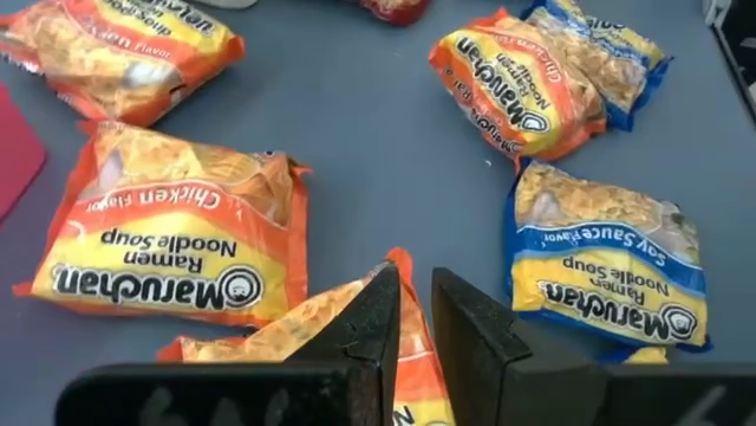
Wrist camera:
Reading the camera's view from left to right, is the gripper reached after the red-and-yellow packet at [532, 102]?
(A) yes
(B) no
(B)

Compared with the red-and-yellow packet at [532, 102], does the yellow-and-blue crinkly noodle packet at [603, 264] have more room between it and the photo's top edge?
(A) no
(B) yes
(B)

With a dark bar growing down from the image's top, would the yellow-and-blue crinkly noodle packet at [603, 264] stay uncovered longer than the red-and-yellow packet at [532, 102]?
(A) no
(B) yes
(B)

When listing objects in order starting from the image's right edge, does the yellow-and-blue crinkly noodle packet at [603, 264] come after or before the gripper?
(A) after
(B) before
(B)

